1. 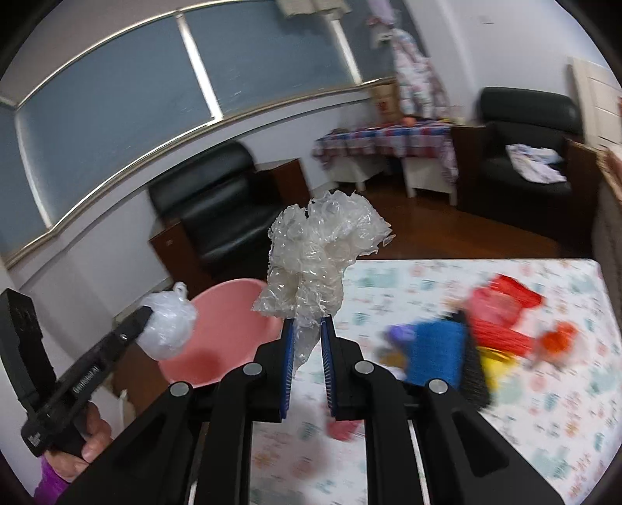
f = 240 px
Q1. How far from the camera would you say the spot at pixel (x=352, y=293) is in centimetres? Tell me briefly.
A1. Somewhere near 35.6 cm.

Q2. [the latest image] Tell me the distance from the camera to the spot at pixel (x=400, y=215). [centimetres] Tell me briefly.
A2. 148.5 cm, roughly.

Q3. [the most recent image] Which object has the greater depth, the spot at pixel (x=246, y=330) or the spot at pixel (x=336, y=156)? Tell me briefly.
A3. The spot at pixel (x=336, y=156), I'd say.

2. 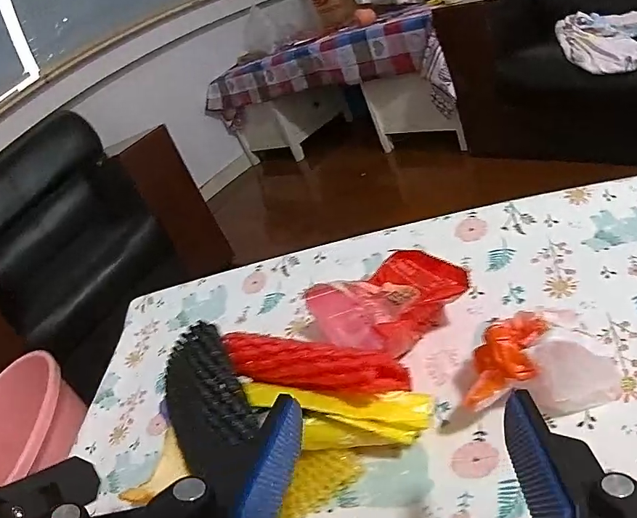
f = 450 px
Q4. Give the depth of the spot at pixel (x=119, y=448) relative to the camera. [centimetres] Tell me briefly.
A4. 30.3 cm or so.

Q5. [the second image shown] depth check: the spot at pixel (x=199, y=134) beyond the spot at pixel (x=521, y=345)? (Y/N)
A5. Y

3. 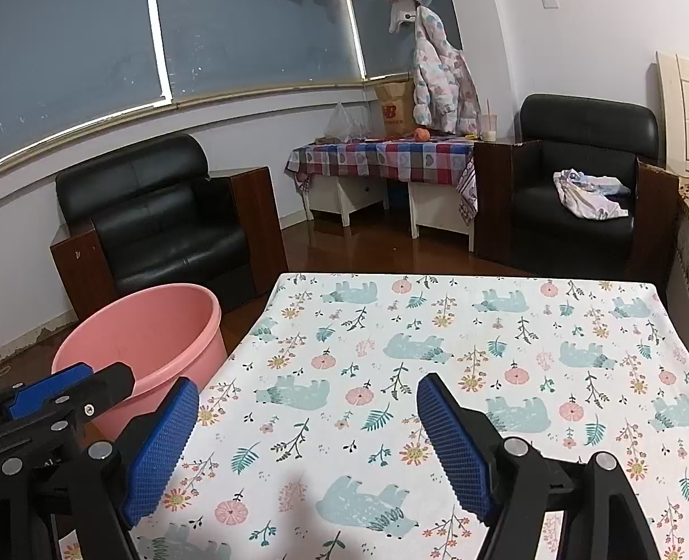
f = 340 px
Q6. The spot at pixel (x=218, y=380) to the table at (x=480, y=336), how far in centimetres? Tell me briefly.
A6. roughly 25.7 cm

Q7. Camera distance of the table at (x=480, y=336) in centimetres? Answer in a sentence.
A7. I'd estimate 32.1 cm.

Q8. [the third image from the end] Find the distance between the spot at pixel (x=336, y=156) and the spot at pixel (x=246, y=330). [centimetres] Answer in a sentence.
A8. The distance is about 189.5 cm.

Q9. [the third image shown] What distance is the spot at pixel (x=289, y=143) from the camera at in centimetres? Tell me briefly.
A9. Roughly 217.5 cm.

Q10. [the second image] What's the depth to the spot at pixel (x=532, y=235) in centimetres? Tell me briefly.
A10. Estimated at 29.0 cm.

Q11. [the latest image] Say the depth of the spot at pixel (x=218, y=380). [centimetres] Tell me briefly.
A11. Close to 29.3 cm.

